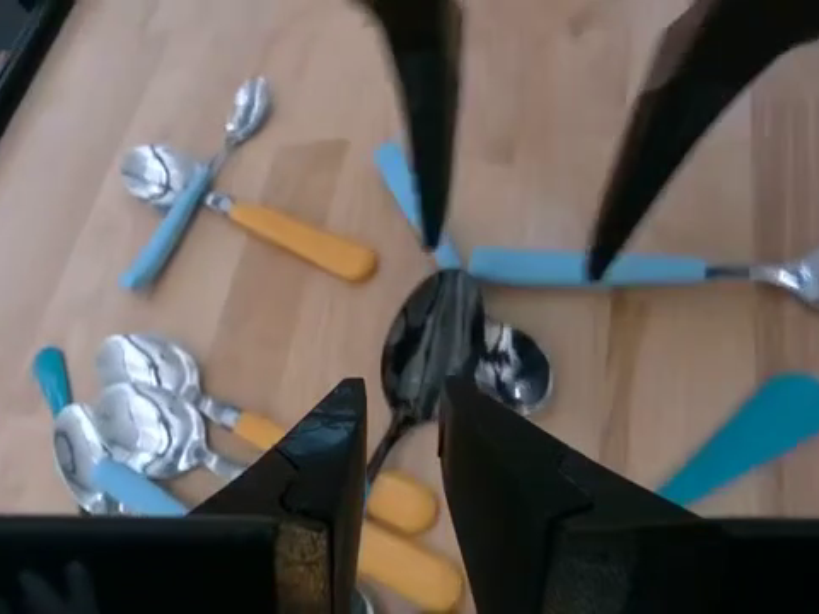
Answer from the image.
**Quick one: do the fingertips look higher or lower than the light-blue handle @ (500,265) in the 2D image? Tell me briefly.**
The fingertips are lower in the 2D image.

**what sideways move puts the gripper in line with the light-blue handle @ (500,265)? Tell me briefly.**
It's 0.056 m right.

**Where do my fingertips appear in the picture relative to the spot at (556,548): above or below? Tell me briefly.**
In the picture, the fingertips are above the spot at (556,548).

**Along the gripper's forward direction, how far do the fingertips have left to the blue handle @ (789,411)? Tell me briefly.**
0.062 m forward.

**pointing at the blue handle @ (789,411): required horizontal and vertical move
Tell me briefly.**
0.137 m right and 0.037 m down should do it.

